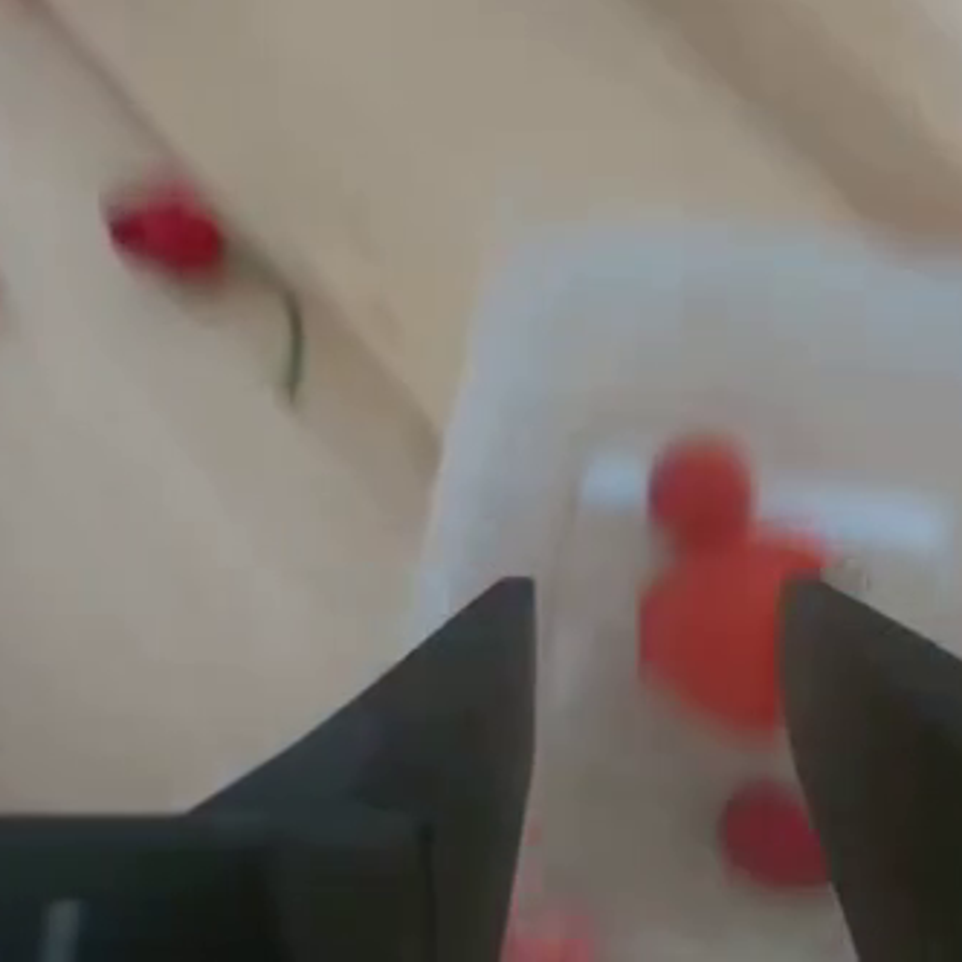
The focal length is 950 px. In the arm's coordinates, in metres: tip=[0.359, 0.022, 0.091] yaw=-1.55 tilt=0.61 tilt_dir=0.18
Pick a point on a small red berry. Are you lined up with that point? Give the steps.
Small red berry: pixel (766, 830)
Spot straight below the gripper: (680, 639)
Error right in the picture: about 0.016 m
Error up in the picture: about -0.037 m
Picture right, in the arm's axes = (cos(yaw), sin(yaw)) = (cos(-1.55), sin(-1.55)) = (0.021, -1.000)
Picture up, in the arm's axes = (-sin(yaw), cos(yaw)) = (1.000, 0.021)
Move = error right * picture right + error up * picture up = 0.016 * (0.021, -1.000) + (-0.037) * (1.000, 0.021) = (-0.037, -0.017) m
Target = tip + move = (0.359, 0.022) + (-0.037, -0.017) = (0.322, 0.005) m
Distance to move = sqrt((-0.037)^2 + (-0.017)^2) = 0.041 m
Lined up (within 0.02 m)? 0.041 >= 0.02, so no
